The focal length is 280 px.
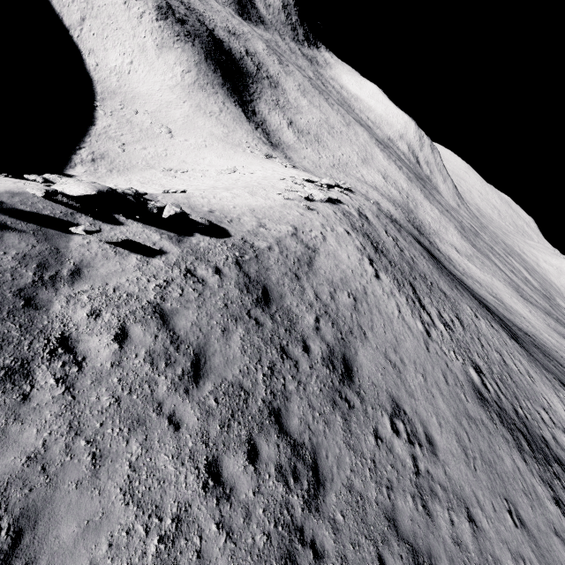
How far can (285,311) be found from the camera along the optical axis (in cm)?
1081

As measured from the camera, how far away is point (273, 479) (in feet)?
21.3

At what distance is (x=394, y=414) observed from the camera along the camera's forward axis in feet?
34.3

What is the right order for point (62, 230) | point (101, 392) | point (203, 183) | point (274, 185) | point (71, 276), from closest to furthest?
point (101, 392)
point (71, 276)
point (62, 230)
point (274, 185)
point (203, 183)

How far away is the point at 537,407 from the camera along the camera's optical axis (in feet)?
65.4

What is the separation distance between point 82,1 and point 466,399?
282 feet

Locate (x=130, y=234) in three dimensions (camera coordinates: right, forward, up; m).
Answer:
(-5.28, 9.80, 1.67)

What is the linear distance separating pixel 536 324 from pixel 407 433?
234ft

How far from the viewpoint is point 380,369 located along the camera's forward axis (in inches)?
467

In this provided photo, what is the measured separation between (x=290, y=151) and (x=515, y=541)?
2984 inches

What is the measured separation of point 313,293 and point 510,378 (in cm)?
1848

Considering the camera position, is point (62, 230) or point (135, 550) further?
point (62, 230)

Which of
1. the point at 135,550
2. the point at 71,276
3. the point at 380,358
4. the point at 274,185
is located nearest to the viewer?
the point at 135,550

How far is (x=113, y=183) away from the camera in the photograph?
33.4 metres

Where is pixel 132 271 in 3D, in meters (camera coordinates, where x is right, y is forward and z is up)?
(-4.22, 7.96, 0.31)

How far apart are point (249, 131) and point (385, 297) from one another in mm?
59676

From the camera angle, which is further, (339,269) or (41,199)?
(339,269)

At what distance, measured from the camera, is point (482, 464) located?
11.6m

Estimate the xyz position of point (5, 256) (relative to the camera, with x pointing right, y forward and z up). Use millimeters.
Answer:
(-6686, 6824, 629)

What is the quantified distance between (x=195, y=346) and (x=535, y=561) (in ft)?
45.0

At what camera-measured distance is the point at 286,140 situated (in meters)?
76.2

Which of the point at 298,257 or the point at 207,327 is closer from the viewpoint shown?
the point at 207,327

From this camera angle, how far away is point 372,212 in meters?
30.4
